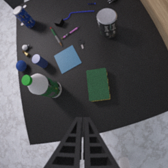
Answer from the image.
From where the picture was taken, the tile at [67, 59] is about 57.5 cm away.
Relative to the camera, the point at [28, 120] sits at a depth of 57.2 cm.
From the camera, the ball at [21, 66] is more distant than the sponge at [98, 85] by 8.3 cm.
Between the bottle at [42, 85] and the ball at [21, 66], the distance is 22.8 cm.
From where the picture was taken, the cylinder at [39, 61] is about 53.1 cm away.
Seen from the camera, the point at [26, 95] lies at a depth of 59.4 cm.
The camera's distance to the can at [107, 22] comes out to 44.5 cm.
